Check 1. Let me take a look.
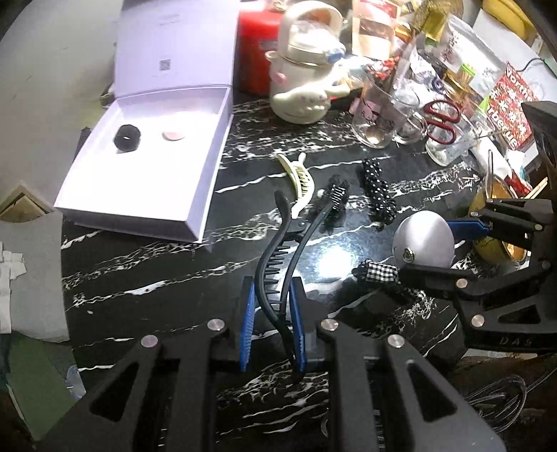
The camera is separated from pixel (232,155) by 29.7cm.
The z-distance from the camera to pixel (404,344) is 6.3cm.
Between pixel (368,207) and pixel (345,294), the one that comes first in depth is pixel (345,294).
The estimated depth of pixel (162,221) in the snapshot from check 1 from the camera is 19.6cm.
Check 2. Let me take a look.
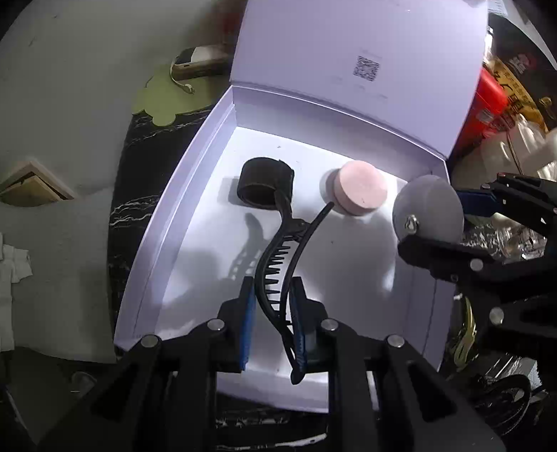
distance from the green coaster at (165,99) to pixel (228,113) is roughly 12.8cm
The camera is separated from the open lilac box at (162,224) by 13.3cm.
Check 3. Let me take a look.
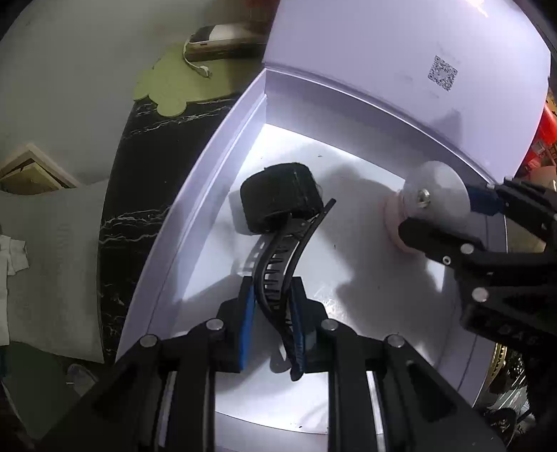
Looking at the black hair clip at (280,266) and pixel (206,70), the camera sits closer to the black hair clip at (280,266).
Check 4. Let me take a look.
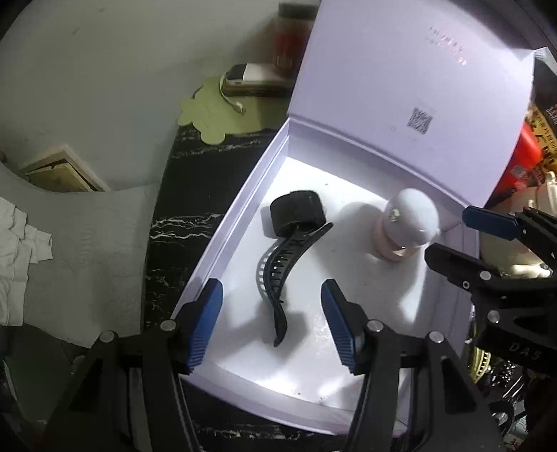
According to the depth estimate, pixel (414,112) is 14.2cm from the camera.
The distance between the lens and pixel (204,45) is 23.8cm.
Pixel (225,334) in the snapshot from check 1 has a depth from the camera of 7.5cm.
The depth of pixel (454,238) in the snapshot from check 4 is 19.1cm.
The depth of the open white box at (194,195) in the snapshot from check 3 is 10.0cm.
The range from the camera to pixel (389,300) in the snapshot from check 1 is 23.5cm.
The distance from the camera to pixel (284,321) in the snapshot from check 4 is 16.4cm.
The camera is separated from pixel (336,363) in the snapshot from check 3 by 5.7cm.
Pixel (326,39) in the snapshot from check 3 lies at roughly 9.6cm from the camera.
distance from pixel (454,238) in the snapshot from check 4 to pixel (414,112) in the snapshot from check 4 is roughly 14.8cm
